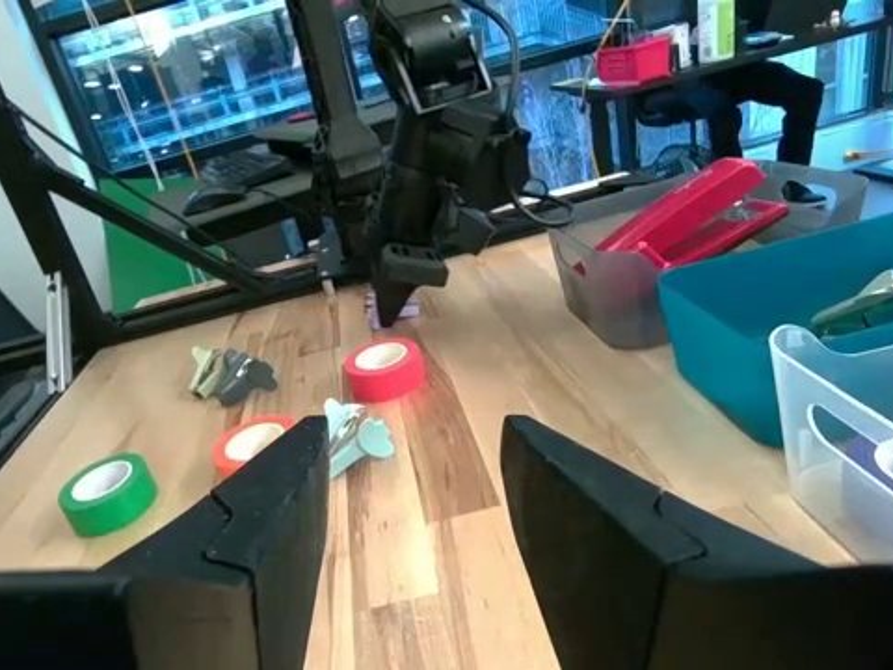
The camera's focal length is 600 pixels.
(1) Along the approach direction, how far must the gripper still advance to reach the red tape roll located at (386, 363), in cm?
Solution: Looks like 35.5 centimetres.
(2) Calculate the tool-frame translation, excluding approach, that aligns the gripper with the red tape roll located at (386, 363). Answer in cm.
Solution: Move the gripper 0.4 centimetres right and 13.8 centimetres down.
